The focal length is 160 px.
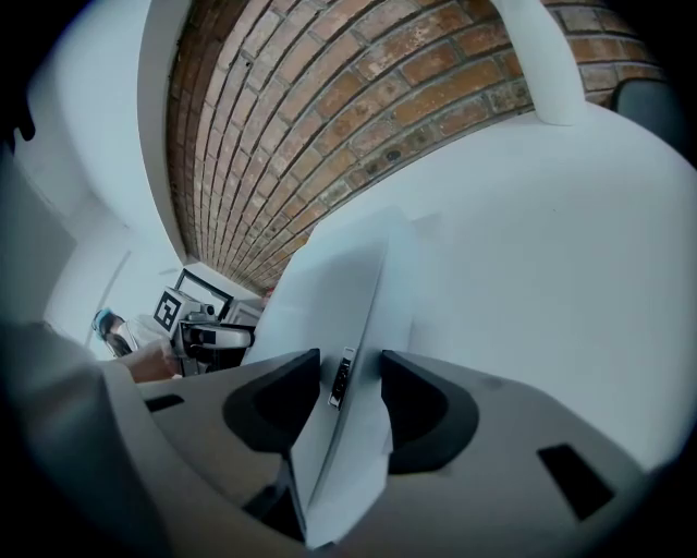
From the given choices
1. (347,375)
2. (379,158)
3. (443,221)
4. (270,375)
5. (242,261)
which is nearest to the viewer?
(270,375)

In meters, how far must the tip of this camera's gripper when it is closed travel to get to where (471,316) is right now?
0.107

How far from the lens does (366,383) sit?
0.313 ft

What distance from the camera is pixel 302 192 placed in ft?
1.605

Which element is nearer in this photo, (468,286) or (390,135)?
(468,286)

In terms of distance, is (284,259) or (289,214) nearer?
(289,214)

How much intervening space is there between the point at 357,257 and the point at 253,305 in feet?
7.171

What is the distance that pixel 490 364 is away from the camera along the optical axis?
0.086 meters

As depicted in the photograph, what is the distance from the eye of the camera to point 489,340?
3.75 inches

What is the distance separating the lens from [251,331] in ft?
0.695

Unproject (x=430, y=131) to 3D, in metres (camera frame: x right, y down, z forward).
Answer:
(0.168, -0.295, 0.262)

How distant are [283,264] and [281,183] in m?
0.580

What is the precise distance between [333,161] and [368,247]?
36.8 cm

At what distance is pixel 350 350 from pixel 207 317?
293mm

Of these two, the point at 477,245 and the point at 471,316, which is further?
the point at 477,245

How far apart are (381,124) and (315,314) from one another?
1.286ft

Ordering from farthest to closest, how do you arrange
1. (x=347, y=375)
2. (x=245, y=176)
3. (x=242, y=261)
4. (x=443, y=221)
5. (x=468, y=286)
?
1. (x=242, y=261)
2. (x=245, y=176)
3. (x=443, y=221)
4. (x=468, y=286)
5. (x=347, y=375)

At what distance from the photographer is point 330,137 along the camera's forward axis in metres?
0.329

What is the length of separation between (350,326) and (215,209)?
37.60 inches

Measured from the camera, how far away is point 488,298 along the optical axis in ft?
0.364

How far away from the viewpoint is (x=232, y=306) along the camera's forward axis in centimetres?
124.3

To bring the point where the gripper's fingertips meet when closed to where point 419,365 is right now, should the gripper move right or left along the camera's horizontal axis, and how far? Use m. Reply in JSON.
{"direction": "right", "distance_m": 0.041}

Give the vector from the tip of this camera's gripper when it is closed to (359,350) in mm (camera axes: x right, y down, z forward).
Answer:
(13, -3, -8)

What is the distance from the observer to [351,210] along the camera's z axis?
42.0cm

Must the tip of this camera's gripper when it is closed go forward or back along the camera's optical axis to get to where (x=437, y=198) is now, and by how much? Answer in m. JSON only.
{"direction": "forward", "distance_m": 0.109}

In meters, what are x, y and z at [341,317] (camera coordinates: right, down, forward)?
(-0.007, 0.033, 0.118)

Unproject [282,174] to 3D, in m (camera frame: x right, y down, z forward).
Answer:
(-0.209, -0.300, 0.446)
